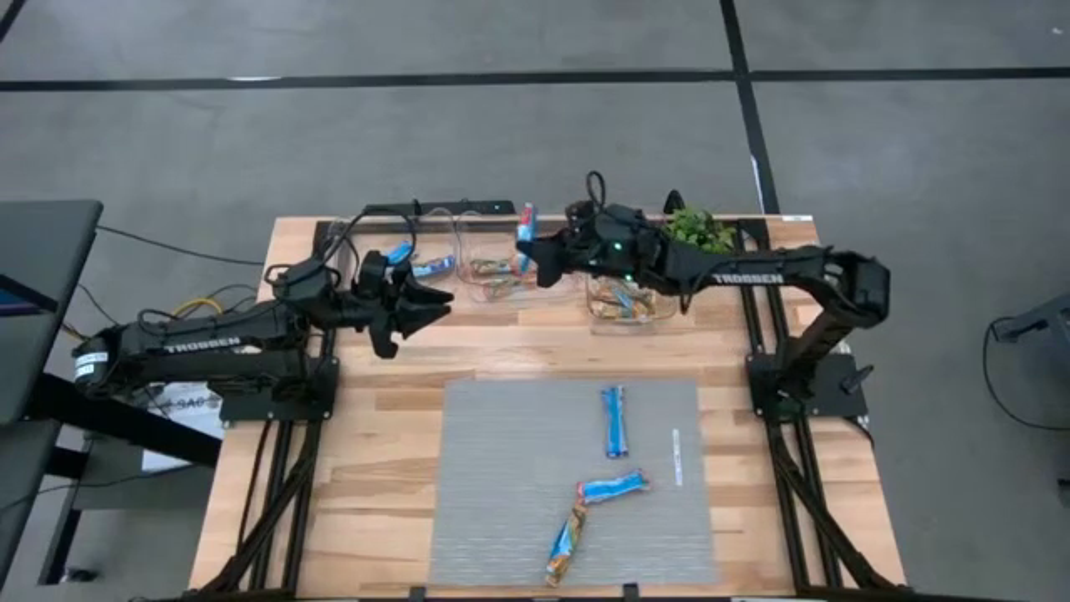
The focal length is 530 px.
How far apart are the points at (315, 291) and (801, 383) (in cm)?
78.6
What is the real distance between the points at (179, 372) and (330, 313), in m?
0.25
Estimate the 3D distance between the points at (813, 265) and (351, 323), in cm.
63.6
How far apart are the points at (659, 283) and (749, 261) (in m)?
0.12
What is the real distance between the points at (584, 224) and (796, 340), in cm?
42.0
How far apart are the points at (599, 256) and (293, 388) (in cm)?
56.6
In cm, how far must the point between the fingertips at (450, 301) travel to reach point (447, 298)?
1.7
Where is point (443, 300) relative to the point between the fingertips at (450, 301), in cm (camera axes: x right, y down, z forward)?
-1.3, -0.3, 1.6
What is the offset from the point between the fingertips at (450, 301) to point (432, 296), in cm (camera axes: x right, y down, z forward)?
-3.0, -0.8, 1.5
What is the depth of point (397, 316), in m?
0.75
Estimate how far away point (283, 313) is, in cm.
77.5
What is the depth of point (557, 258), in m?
0.78
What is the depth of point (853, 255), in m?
0.70
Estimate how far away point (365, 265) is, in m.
0.74
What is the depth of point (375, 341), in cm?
72.1
